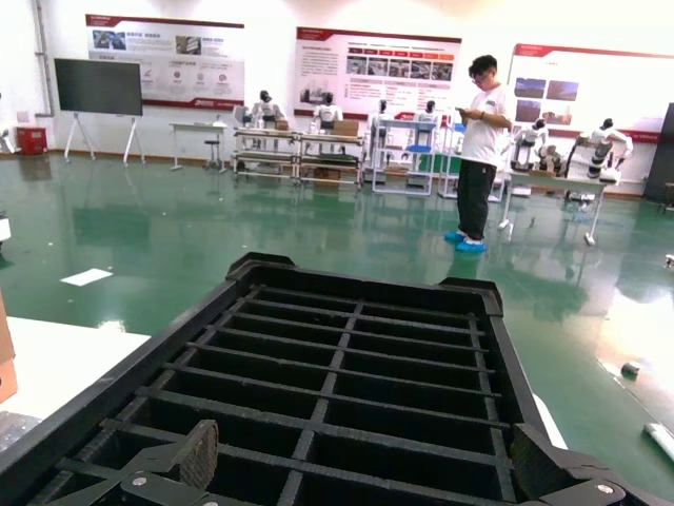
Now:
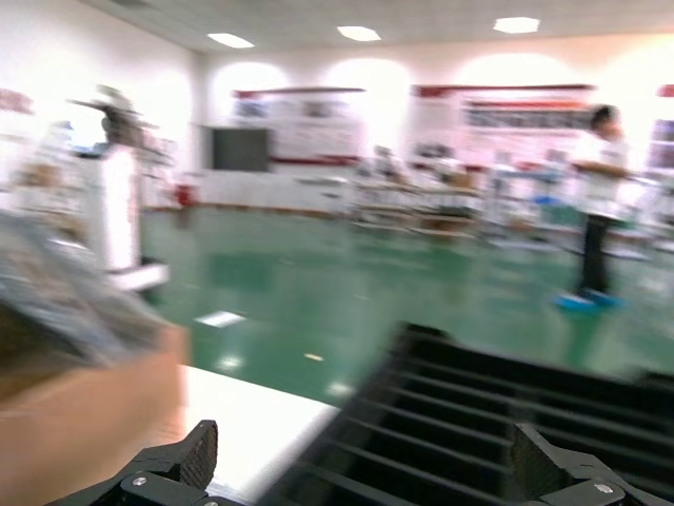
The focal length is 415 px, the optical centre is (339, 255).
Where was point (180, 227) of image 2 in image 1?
[30, 177]
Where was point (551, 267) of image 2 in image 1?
[425, 211]
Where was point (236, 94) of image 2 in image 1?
[92, 20]
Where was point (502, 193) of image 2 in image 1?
[382, 141]
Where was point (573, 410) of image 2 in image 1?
[389, 316]
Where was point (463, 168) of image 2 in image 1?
[345, 115]
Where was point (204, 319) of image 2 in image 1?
[70, 279]
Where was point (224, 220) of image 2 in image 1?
[89, 170]
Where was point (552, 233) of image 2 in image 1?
[427, 180]
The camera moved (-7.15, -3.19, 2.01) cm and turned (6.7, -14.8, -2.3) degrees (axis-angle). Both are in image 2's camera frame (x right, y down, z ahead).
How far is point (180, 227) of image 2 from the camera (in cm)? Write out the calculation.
In image 1: (30, 177)
Lens distortion: small
With the camera's turn undone = (30, 177) rotated by (-6.7, 14.8, 2.3) degrees = (177, 225)
Parallax in x = 177 − 180 = -3 px, too small to triangulate
Depth by eye ≈ 688.1 cm
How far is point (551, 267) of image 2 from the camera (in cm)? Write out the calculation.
In image 1: (425, 211)
Lens distortion: small
With the camera's turn undone = (425, 211) rotated by (-6.7, 14.8, 2.3) degrees = (546, 264)
Parallax in x = 546 − 551 = -5 px, too small to triangulate
Depth by eye ≈ 524.7 cm
